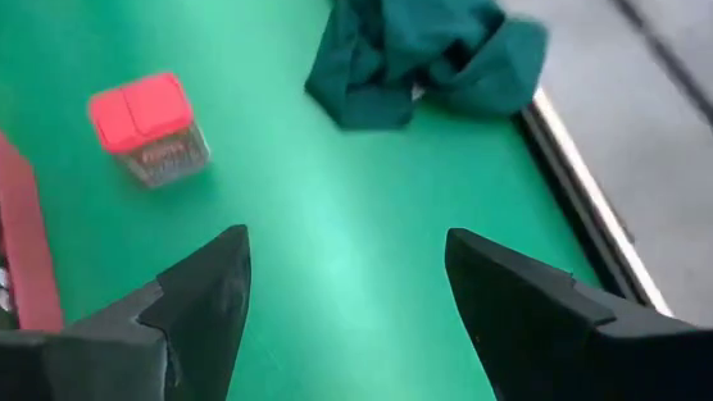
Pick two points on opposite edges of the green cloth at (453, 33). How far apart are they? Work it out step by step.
True span ~ 22.2 cm
Opposite edges: (325, 33), (545, 33)
Span in pixels = 545 - 325 = 220 px
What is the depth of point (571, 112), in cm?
145.7
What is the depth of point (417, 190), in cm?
37.7
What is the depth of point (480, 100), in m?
0.376
